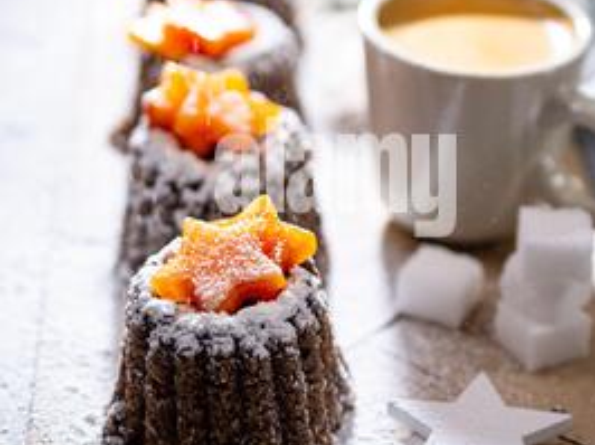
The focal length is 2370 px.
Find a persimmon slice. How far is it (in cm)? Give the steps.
Position in the image: (233, 260)
Opposite edges: (153, 289), (312, 233)
Size in pixels = sqrt((312 - 153)**2 + (289 - 233)**2) = 169 px
Real size ~ 4.6 cm
Distance = focal length * real size / size in pixels = 2370 * 4.6 / 169 = 64.5 cm
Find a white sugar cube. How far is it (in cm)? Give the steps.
Position in the image: (542, 338)
Opposite edges: (495, 332), (589, 343)
Size in pixels = sqrt((589 - 495)**2 + (343 - 332)**2) = 95 px
Real size ~ 2.8 cm
Distance = focal length * real size / size in pixels = 2370 * 2.8 / 95 = 69.9 cm
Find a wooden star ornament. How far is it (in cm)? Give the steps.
Position in the image: (477, 434)
Opposite edges: (390, 412), (564, 432)
Size in pixels = sqrt((564 - 390)**2 + (432 - 412)**2) = 175 px
Real size ~ 4.9 cm
Distance = focal length * real size / size in pixels = 2370 * 4.9 / 175 = 66.4 cm
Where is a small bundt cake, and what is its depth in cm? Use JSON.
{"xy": [229, 354], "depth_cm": 63.7}
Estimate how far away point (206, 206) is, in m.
0.717
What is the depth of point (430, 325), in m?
0.730
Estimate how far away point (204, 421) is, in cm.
64.9
